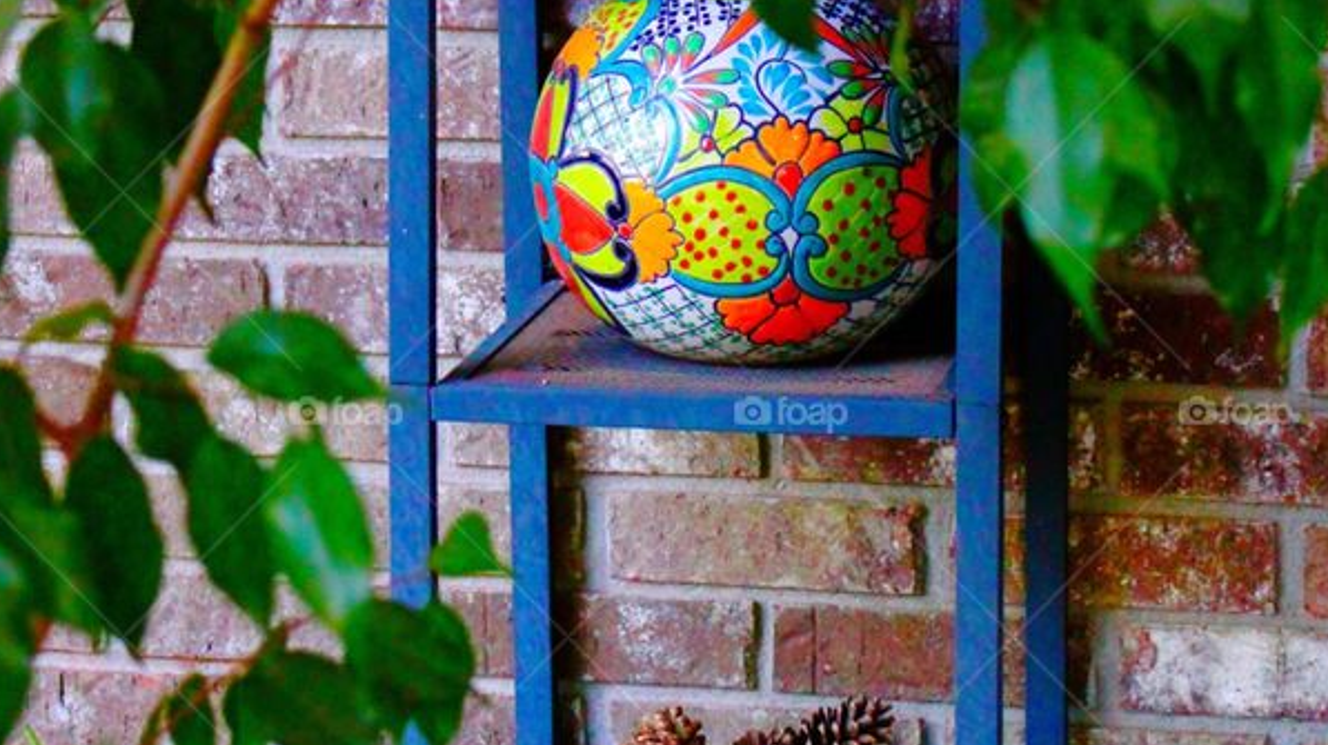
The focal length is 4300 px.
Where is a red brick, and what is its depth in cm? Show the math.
Pixel: (766, 543)
Endpoints: (608, 532), (922, 554)
Span in the image = sqrt((922 - 608)^2 + (554 - 532)^2) = 315 px
Actual span: about 19.6 cm
Depth = focal length * actual span / span in the image = 4300 * 19.6 / 315 = 267.6 cm
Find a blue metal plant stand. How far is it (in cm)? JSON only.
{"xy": [679, 392], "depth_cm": 237.1}
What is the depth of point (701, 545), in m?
2.691
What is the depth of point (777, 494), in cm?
267.3
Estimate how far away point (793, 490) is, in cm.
266.9
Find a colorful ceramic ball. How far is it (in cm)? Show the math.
Pixel: (741, 172)
Endpoints: (534, 121), (950, 227)
Span in the image = sqrt((950 - 534)^2 + (227 - 121)^2) = 429 px
Actual span: about 23.6 cm
Depth = focal length * actual span / span in the image = 4300 * 23.6 / 429 = 236.6 cm
